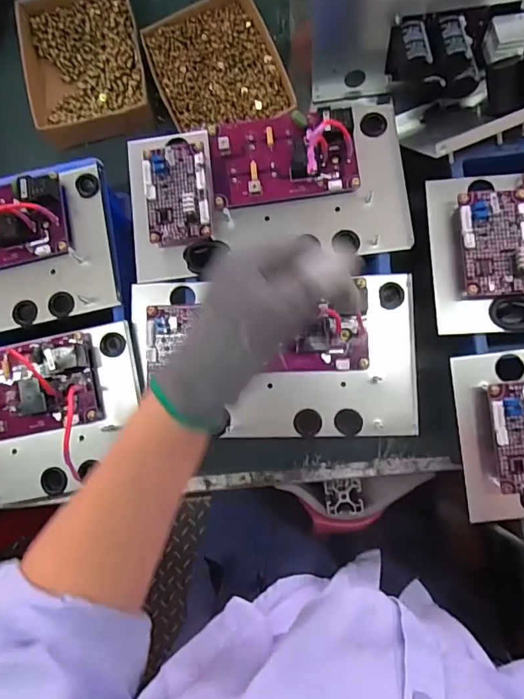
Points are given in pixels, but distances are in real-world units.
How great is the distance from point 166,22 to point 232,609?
63.7 centimetres

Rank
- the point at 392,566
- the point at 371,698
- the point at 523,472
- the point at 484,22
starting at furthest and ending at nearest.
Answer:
the point at 392,566 → the point at 484,22 → the point at 523,472 → the point at 371,698

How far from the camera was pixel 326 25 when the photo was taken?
1.777 ft

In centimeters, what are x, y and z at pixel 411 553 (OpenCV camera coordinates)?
(26.2, 35.8, 84.9)

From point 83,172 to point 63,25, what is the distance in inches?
10.15

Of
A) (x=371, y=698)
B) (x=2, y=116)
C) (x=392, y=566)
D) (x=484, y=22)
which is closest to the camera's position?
(x=371, y=698)

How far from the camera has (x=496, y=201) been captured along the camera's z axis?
41.5 cm

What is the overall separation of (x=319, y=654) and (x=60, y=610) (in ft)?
0.499

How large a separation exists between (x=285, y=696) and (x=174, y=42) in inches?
25.23

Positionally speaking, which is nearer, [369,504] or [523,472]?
[523,472]

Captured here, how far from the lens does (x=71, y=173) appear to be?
18.82 inches

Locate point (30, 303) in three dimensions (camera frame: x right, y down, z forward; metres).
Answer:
(-0.229, -0.045, 0.474)

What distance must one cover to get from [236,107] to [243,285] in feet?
1.287

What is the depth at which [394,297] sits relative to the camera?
0.444 metres

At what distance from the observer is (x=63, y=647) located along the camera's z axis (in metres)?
0.267

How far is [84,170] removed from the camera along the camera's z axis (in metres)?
0.482

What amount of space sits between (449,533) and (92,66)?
89.1 centimetres

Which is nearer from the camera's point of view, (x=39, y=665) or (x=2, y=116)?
(x=39, y=665)

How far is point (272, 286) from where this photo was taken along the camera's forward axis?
257 mm

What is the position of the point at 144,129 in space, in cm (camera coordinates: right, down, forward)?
(-14.6, -27.3, 58.9)

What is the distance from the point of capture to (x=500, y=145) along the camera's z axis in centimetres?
45.8

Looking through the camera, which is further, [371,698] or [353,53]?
[353,53]

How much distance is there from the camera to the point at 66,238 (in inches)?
18.41
